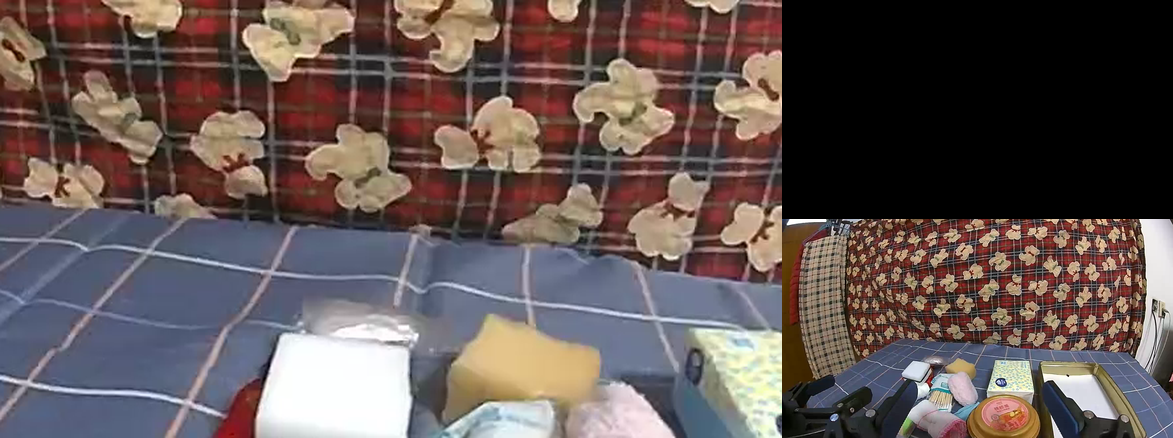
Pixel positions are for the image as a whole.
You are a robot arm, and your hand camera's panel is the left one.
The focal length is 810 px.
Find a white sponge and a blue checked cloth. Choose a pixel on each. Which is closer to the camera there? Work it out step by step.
White sponge: pixel (332, 406), depth ≈ 29.1 cm
Blue checked cloth: pixel (71, 411), depth ≈ 36.8 cm
Comparison: 29.1 < 36.8
Closer: white sponge
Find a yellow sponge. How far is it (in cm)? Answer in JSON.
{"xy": [522, 364], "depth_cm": 37.2}
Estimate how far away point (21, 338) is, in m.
0.424
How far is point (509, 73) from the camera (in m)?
0.544
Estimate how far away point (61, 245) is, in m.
0.550
